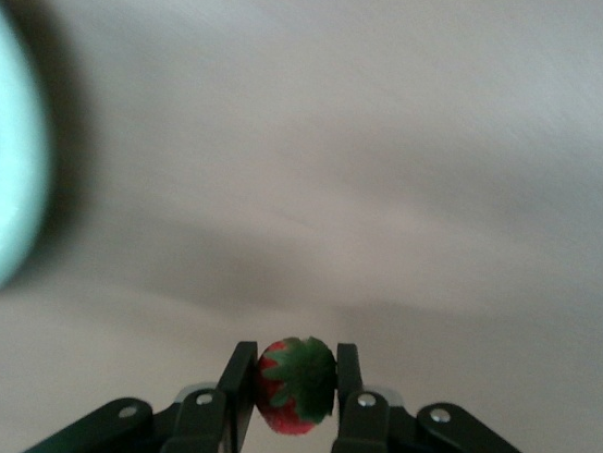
For this image, determine the depth of the point at [543, 445]. Report lengths in centimetres. Reply in plain English.
Its depth is about 23cm.
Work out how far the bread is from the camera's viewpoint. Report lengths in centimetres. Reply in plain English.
I can't find the bread in this picture.
